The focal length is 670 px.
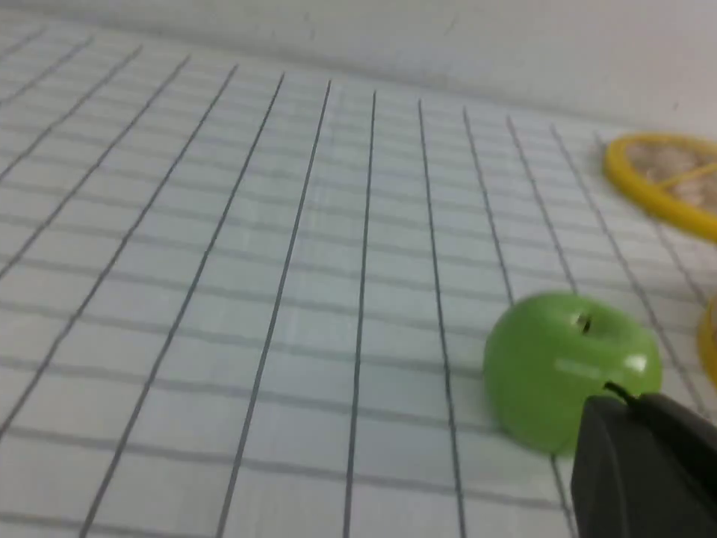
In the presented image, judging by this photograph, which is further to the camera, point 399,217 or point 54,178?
point 399,217

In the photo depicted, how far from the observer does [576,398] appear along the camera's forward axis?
28.4cm

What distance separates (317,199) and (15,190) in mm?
195

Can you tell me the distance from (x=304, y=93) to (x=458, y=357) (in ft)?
1.252

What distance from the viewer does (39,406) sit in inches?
11.42

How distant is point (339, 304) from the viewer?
39.0 cm

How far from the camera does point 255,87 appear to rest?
2.134 feet

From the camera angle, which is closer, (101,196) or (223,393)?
(223,393)

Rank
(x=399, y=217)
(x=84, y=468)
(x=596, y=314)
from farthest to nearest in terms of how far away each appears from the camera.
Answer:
(x=399, y=217)
(x=596, y=314)
(x=84, y=468)

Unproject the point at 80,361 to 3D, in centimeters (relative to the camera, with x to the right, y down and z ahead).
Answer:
(-12.9, 4.3, 31.5)

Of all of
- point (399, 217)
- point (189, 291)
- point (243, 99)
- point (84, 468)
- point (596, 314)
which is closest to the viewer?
point (84, 468)

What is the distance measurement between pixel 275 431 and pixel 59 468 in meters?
0.088

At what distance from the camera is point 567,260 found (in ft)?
1.585

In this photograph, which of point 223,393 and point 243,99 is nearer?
point 223,393

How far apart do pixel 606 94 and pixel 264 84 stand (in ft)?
1.230

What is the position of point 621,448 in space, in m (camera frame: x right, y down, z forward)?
(0.037, 0.026, 0.096)

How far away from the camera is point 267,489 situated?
0.904 ft

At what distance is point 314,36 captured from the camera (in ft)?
2.361

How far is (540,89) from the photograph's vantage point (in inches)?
29.41

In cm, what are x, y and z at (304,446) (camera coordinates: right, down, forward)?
(-2.4, 7.9, 29.8)

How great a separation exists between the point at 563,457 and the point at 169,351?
0.197 m

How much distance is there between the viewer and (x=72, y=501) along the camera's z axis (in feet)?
0.842

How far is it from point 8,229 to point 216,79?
308 millimetres
